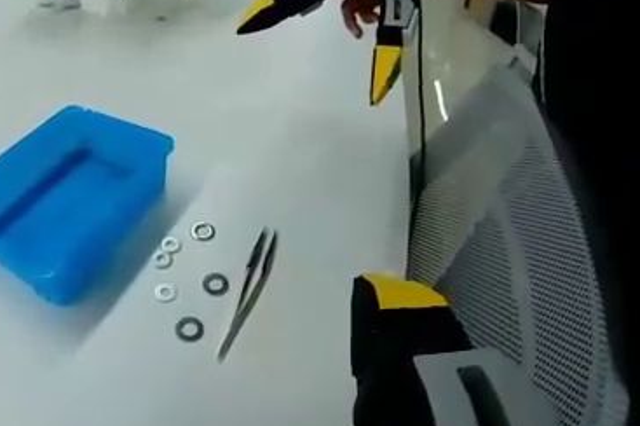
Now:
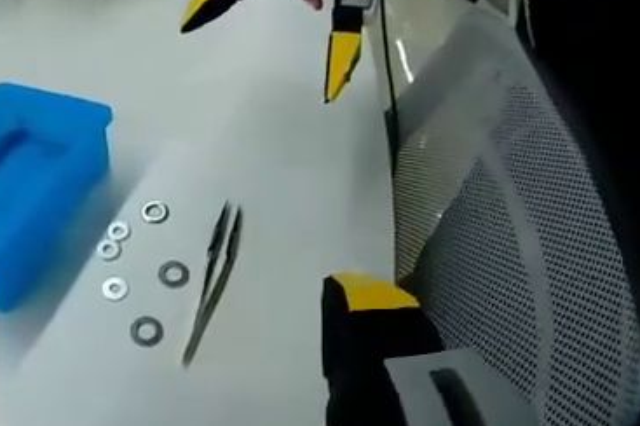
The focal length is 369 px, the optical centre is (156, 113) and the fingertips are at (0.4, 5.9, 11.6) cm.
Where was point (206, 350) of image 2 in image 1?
[239, 348]
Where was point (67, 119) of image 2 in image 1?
[132, 145]
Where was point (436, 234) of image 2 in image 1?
[445, 275]
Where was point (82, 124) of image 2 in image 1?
[147, 151]
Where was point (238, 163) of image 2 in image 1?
[277, 192]
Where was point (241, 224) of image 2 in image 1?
[276, 246]
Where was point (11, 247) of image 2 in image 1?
[77, 250]
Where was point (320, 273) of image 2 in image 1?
[349, 277]
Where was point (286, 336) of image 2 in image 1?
[309, 342]
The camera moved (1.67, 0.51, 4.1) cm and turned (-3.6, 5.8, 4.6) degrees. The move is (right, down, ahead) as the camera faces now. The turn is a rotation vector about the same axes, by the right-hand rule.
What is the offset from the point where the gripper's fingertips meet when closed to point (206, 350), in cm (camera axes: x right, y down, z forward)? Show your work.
In image 1: (239, 348)
Lens distortion: too large to triangulate
Depth by eye ≈ 17.5 cm
Right of the camera ≈ 2.8 cm
Down from the camera ≈ 13.3 cm
Offset = (right, down, depth) - fingertips = (2.8, 13.3, 17.5) - (0.4, 5.9, 11.6) = (2.4, 7.4, 5.9) cm
Would closing now pinch that exact spot? no
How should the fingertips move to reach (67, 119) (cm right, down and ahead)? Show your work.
In image 1: (132, 145)
Lens distortion: small
Without the rotation = (132, 145) rotated by (3.6, -5.8, -4.6) degrees = (96, 125)
Disparity in x = 96 - 67 = 29 px
Pixels from centre = 96 - 156 = -60 px
Depth = (focal length × move right - pixels from centre × move ahead) / disparity = (369 × 1.67 - (-60) × 4.1) / 29 = (616.23 - (-246)) / 29 = 862.23 / 29 = 29.7 cm
Right of the camera = (x - centre x) × depth / focal length = (67 - 156) × 29.7 / 369 = -7.2 cm
Down from the camera = (y - centre y) × depth / focal length = (119 - 113) × 29.7 / 369 = 0.5 cm
Offset = (right, down, depth) - fingertips = (-7.2, 0.5, 29.7) - (0.4, 5.9, 11.6) = (-7.6, -5.4, 18.1) cm
Would closing now pinch that exact spot? no
